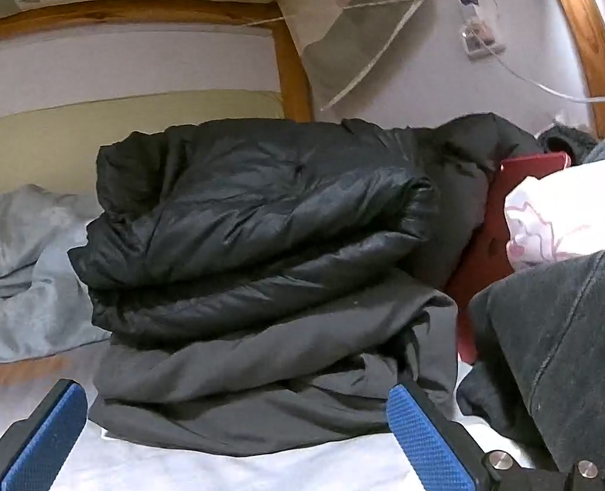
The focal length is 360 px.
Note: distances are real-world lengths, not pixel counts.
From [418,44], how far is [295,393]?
0.871 meters

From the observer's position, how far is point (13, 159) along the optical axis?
31.47 inches

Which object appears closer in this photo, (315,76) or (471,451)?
(471,451)

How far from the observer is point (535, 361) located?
169 millimetres

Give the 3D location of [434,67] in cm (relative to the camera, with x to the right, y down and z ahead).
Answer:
(33.5, -43.1, 75.8)

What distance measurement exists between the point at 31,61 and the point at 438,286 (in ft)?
4.080

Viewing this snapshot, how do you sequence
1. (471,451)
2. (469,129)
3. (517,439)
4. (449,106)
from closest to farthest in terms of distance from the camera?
(471,451) → (517,439) → (469,129) → (449,106)

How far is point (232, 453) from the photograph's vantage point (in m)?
0.217

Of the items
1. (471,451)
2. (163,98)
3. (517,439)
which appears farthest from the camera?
(163,98)

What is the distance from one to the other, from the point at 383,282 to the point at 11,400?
39.5cm

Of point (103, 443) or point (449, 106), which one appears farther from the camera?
point (449, 106)

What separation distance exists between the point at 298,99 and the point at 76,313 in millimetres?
1036

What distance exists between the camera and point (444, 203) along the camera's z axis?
1.555 ft

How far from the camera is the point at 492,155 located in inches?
17.92

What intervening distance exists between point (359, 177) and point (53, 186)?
101.9 cm

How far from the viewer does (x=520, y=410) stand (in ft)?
0.682

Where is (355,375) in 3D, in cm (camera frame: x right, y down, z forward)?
(3.7, 8.5, 22.7)

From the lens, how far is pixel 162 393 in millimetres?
223

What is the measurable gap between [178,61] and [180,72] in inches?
1.63

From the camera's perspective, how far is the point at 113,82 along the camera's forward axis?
946mm

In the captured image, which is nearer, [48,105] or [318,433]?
[318,433]

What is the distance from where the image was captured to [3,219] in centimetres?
62.1

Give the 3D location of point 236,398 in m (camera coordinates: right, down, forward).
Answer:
(-0.044, 0.107, 0.233)
